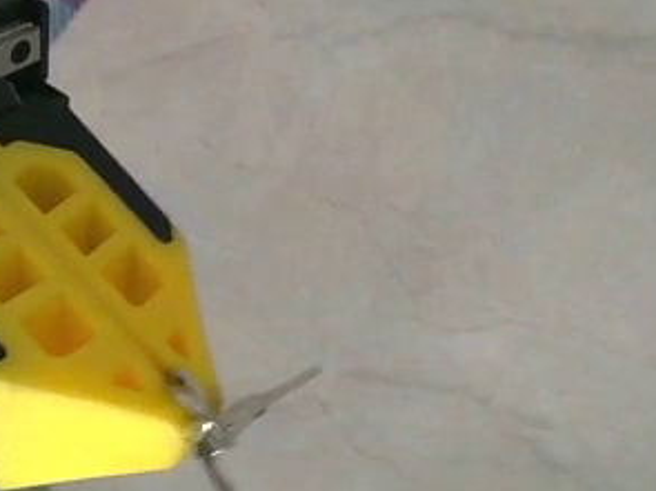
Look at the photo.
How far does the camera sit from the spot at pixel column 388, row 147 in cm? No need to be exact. 46 centimetres.
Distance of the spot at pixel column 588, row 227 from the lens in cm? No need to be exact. 39 centimetres.
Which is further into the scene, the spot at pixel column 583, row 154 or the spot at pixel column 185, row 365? The spot at pixel column 583, row 154.
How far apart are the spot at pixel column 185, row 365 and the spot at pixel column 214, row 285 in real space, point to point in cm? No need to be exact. 34 centimetres.
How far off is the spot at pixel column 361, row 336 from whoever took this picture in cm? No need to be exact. 42 centimetres.
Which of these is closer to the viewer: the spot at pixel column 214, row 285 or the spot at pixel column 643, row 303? The spot at pixel column 643, row 303.
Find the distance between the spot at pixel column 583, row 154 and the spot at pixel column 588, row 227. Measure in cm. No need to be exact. 4 centimetres.
